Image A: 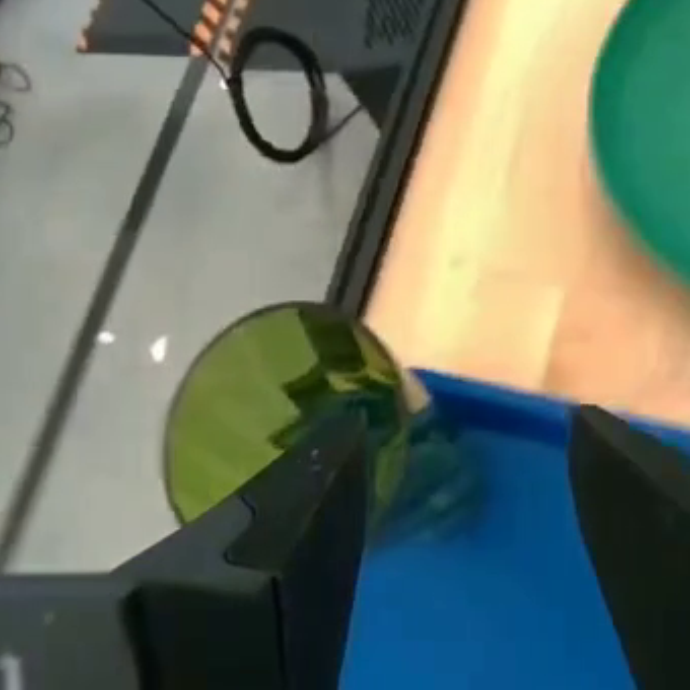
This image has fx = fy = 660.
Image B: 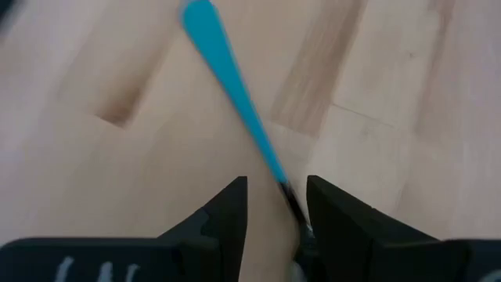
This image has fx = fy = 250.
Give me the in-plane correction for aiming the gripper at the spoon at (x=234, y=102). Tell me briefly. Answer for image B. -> 1.9 cm to the left and 3.0 cm up, roughly.
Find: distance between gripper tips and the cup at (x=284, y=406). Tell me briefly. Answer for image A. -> Around 12.0 cm, I'd say.
